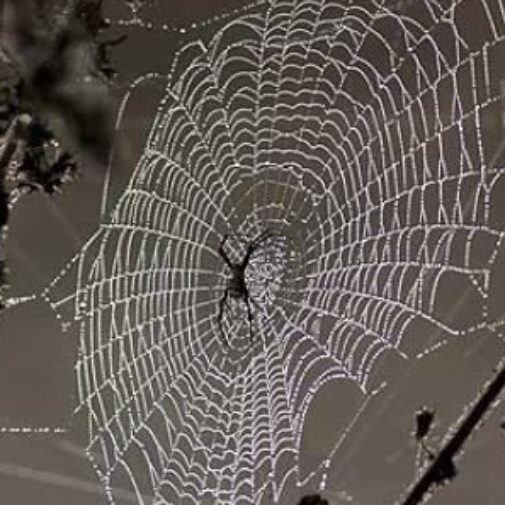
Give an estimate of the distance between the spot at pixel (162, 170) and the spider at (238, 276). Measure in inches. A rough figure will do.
2

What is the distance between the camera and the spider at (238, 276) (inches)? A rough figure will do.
31

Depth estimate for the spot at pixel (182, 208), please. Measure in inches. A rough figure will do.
33

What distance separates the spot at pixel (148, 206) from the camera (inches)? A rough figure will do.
32

